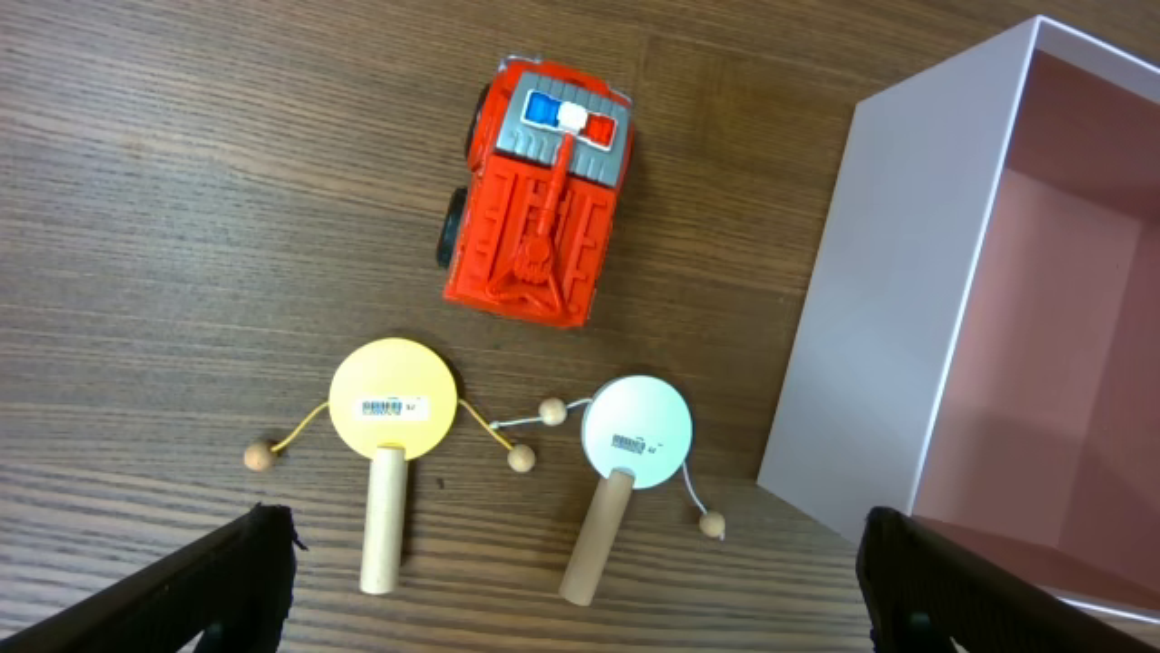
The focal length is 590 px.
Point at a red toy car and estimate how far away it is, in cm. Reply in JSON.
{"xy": [550, 135], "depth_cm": 18.7}
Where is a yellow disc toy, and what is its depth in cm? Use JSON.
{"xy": [392, 387], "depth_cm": 23.7}
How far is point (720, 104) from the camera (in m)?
0.271
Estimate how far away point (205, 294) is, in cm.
23.0
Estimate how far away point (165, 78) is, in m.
0.224
